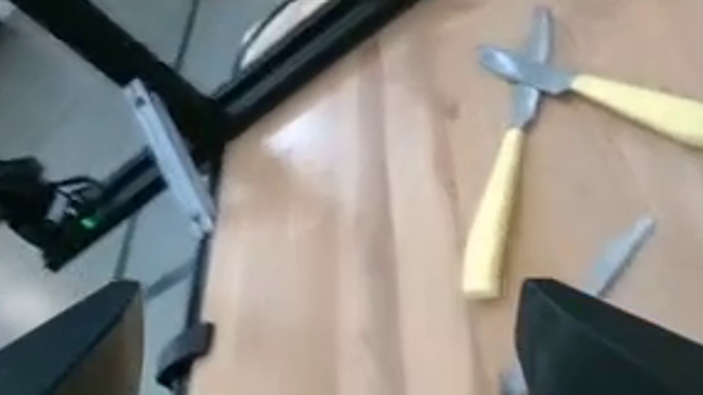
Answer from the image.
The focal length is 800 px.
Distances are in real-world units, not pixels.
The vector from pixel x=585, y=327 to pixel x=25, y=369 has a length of 59 millimeters.
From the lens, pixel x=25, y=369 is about 74 millimeters away.
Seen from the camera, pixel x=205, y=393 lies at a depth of 551 millimeters.
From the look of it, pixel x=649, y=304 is 363 millimeters from the camera.
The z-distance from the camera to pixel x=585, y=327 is 91 millimeters.
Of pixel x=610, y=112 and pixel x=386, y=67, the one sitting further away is pixel x=386, y=67.
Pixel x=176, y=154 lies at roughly 707 millimeters from the camera.
